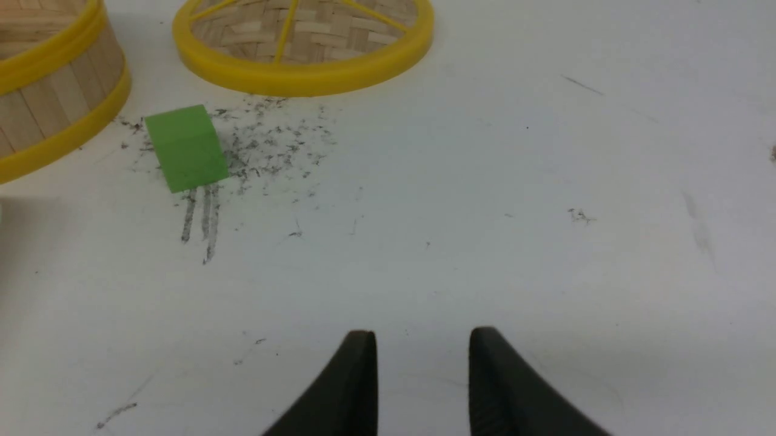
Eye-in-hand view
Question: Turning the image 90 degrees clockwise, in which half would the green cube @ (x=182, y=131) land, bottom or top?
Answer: Top.

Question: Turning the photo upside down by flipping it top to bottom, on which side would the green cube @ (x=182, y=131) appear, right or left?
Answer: Left.

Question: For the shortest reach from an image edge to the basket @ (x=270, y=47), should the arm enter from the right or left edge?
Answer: Left.

